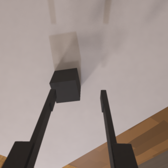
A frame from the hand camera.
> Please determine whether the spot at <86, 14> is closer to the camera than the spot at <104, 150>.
yes
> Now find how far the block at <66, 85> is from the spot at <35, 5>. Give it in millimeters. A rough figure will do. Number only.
115
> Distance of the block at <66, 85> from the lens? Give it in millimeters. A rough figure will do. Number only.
197
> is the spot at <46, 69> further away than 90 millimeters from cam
yes
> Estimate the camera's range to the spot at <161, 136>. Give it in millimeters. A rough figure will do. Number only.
327
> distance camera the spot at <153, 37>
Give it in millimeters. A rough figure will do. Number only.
195
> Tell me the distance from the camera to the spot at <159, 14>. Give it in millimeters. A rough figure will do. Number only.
179
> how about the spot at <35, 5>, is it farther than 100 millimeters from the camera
yes
